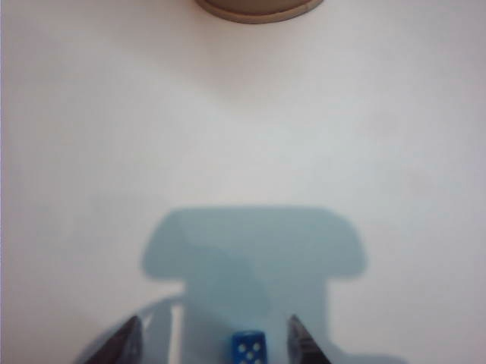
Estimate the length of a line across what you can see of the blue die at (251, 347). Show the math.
Actual size ~ 1.1 cm
Edge pixels: (231, 347), (266, 347)
Size in the image = 266 - 231 = 35 px
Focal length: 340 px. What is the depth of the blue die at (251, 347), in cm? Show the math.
Depth = focal length * actual size / size in the image = 340 * 1.1 / 35 = 10.7 cm
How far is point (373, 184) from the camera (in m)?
0.140
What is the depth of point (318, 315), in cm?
12.8
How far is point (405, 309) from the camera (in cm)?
12.9
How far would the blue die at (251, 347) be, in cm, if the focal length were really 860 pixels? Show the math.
Depth = focal length * actual size / size in the image = 860 * 1.1 / 35 = 27.0 cm
